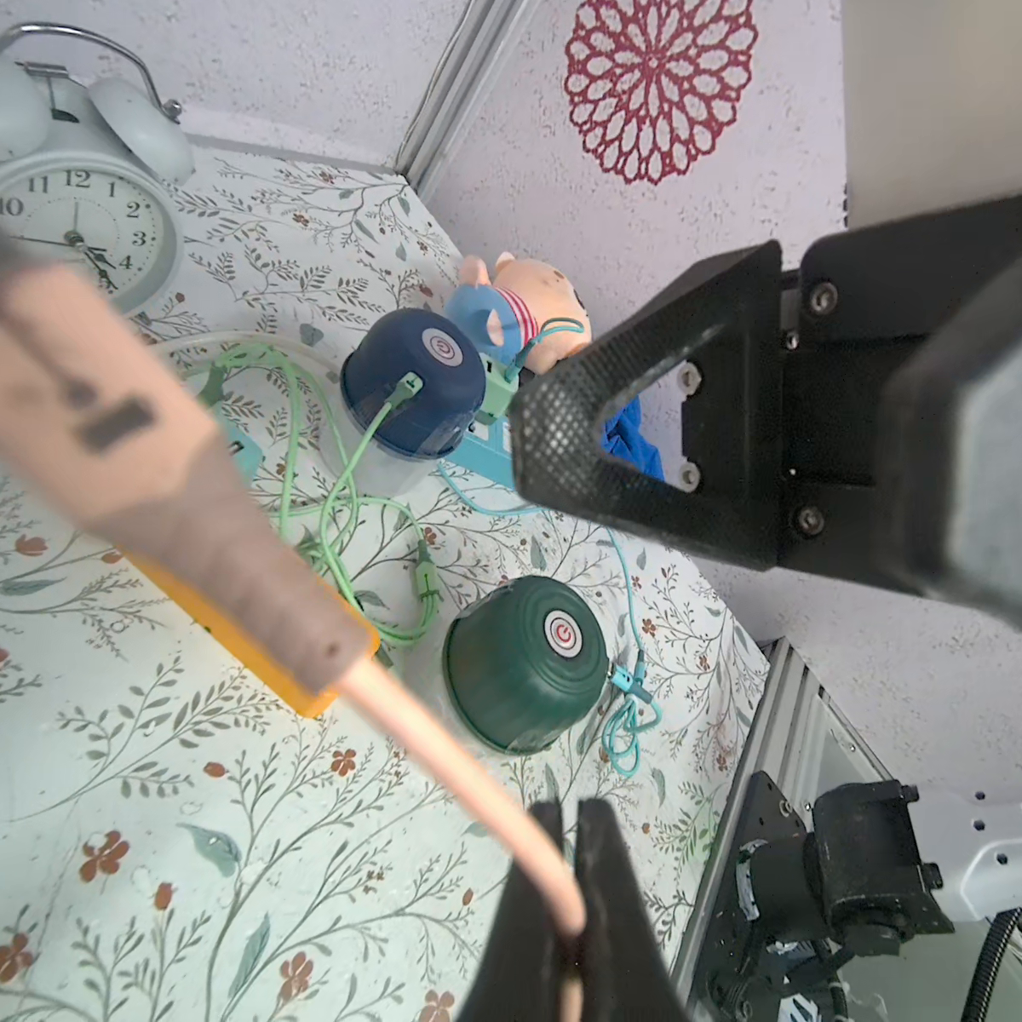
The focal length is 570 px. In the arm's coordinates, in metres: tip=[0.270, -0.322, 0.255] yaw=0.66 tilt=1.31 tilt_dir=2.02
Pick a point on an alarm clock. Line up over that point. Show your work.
Alarm clock: at (70, 157)
Spot straight below the gripper: (217, 989)
Error right in the picture ≈ -0.193 m
Error up in the picture ≈ 0.252 m
Picture right, in the arm's axes = (cos(yaw), sin(yaw)) = (cos(0.66), sin(0.66)) = (0.790, 0.613)
Picture up, in the arm's axes = (-sin(yaw), cos(yaw)) = (-0.613, 0.790)
Move = error right × picture right + error up × picture up = -0.193 × (0.790, 0.613) + 0.252 × (-0.613, 0.790) = (-0.307, 0.081) m
Target = tip + move = (0.270, -0.322) + (-0.307, 0.081) = (-0.037, -0.241) m
Distance to move = √((-0.307)² + 0.081²) = 0.318 m
Lined up before moving (within 0.02 m)? 0.318 ≥ 0.02, so no
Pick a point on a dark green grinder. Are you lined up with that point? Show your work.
Dark green grinder: at (524, 651)
Spot straight below the gripper: (217, 989)
Error right in the picture ≈ 0.071 m
Error up in the picture ≈ 0.123 m
Picture right, in the arm's axes = (cos(yaw), sin(yaw)) = (cos(0.66), sin(0.66)) = (0.790, 0.613)
Picture up, in the arm's axes = (-sin(yaw), cos(yaw)) = (-0.613, 0.790)
Move = error right × picture right + error up × picture up = 0.071 × (0.790, 0.613) + 0.123 × (-0.613, 0.790) = (-0.019, 0.141) m
Target = tip + move = (0.270, -0.322) + (-0.019, 0.141) = (0.251, -0.181) m
Distance to move = √((-0.019)² + 0.141²) = 0.142 m
Lined up (within 0.02 m)? 0.142 ≥ 0.02, so no
